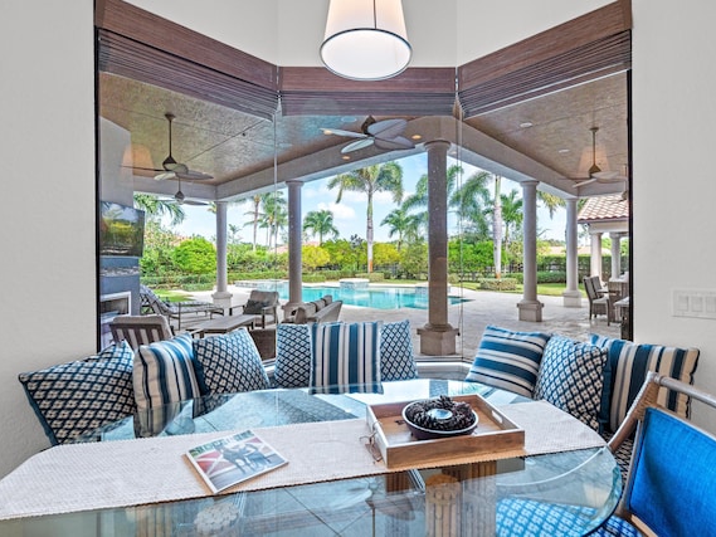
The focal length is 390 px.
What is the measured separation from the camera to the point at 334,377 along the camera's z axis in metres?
2.39

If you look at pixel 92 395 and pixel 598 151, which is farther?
pixel 598 151

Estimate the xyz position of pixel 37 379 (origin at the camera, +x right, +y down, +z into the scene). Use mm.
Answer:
(-1313, 454, 1653)

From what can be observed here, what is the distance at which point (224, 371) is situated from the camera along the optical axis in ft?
6.79

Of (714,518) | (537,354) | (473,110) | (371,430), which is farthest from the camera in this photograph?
(473,110)

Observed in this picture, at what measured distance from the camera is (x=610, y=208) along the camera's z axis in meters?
2.19

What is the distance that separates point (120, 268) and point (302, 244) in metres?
1.34

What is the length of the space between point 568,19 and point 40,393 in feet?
10.6

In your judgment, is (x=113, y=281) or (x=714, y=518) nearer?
(x=714, y=518)

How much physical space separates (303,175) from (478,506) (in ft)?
9.31

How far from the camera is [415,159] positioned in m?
3.64

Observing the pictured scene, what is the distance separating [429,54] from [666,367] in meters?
2.42

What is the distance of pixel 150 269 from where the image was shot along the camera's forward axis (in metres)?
2.47

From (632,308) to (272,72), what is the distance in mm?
2680

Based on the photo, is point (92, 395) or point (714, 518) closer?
point (714, 518)

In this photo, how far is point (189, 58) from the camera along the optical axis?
2338 millimetres

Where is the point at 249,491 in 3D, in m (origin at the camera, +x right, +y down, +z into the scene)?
(-0.29, 0.59, 1.04)

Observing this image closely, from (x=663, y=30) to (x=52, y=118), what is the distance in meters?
3.03

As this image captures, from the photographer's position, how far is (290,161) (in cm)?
311

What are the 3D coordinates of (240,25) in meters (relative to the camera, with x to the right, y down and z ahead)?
(-0.76, -1.59, 2.57)

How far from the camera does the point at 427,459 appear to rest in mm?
1135

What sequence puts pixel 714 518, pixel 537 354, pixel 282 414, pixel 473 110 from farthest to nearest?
pixel 473 110 > pixel 537 354 > pixel 282 414 > pixel 714 518

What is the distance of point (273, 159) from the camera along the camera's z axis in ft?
9.65
